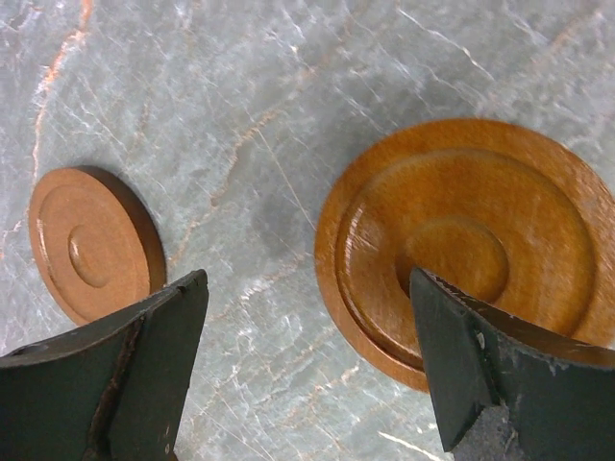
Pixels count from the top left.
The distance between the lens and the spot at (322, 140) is 15.8 centimetres.
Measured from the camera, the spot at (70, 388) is 6.6 centimetres away.
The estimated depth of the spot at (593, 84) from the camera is 11.6 centimetres.
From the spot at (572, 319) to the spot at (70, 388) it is 14.4 centimetres.
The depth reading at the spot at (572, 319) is 12.6 centimetres.
